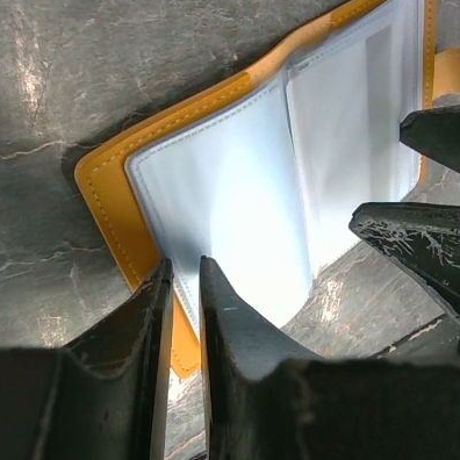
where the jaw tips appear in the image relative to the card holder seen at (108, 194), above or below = below
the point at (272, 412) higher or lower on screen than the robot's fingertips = lower
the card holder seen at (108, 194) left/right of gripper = left
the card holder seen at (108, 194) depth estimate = 126 mm
